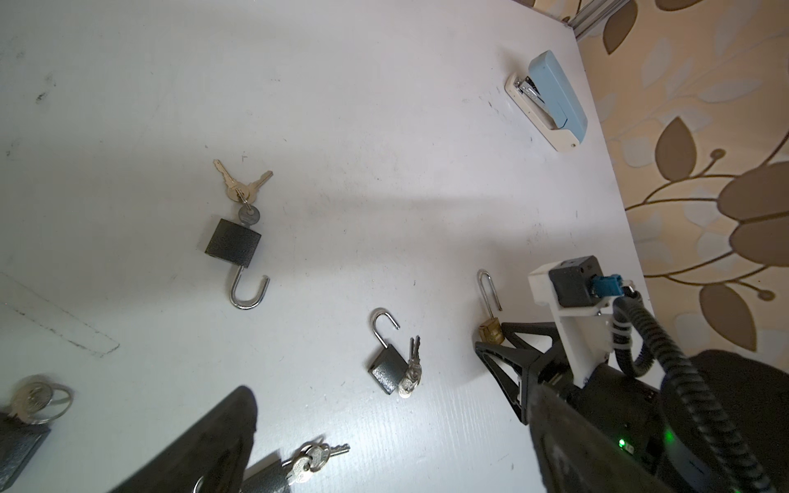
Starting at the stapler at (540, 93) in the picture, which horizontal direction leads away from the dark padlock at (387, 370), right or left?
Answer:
right
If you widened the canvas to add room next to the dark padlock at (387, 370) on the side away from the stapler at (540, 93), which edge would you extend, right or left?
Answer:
left
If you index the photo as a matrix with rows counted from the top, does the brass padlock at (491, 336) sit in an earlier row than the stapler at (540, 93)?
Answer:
no
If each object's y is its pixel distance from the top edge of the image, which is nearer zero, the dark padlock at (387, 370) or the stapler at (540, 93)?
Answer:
the stapler
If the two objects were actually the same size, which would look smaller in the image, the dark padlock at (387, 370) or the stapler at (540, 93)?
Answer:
the stapler
